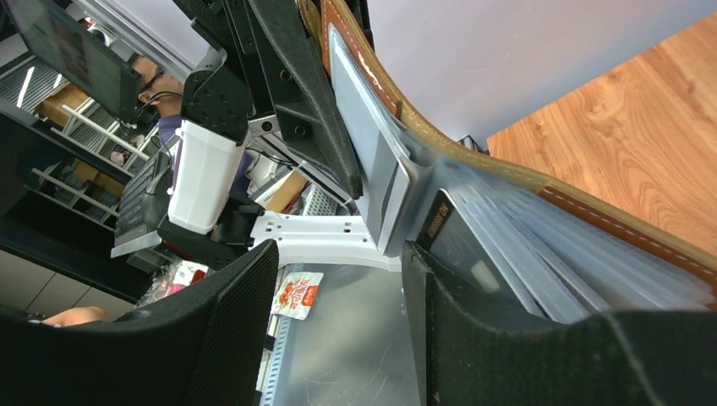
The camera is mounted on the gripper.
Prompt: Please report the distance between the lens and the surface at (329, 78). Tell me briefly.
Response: Depth: 5.9 in.

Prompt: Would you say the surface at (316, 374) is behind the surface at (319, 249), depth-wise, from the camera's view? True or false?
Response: true

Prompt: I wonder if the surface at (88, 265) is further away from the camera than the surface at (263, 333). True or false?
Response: true

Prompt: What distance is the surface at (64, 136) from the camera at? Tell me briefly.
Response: Roughly 146.0 in from the viewpoint.

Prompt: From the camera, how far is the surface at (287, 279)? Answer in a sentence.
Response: It's roughly 34.2 in from the lens.

